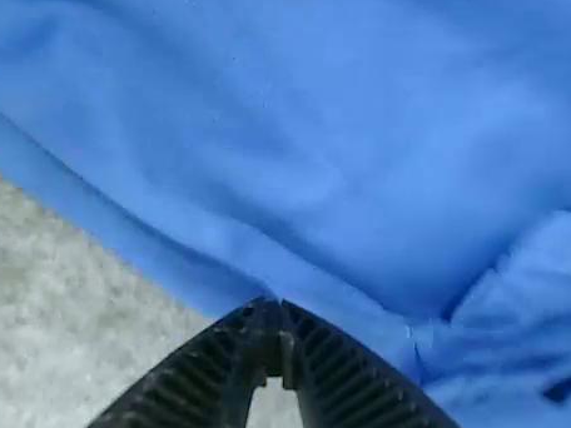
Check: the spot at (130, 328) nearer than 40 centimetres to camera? yes
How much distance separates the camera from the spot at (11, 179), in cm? Approximately 14.9 centimetres.
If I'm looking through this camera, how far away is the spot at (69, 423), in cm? Around 18.8 centimetres.
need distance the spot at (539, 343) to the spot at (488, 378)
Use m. roughly 0.017 metres
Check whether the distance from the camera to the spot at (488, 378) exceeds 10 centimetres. yes
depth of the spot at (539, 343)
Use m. It's 0.153 metres away.
